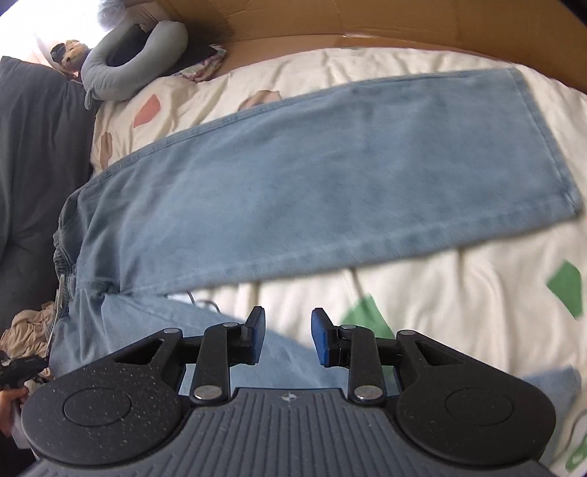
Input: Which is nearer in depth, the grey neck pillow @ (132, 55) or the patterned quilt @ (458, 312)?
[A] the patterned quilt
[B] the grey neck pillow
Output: A
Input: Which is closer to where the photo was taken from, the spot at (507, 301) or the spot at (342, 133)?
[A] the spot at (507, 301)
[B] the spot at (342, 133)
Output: A
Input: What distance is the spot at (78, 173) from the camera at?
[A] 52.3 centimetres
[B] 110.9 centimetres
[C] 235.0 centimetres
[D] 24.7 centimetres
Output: A
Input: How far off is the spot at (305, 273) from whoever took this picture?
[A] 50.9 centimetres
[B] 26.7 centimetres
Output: B
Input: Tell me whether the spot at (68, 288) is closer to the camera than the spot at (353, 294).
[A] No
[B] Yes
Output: A
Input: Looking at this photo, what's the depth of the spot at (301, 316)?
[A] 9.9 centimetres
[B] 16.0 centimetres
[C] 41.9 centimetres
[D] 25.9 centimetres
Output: D
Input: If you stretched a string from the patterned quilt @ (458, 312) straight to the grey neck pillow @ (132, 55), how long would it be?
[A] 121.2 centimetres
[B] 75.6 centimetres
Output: B
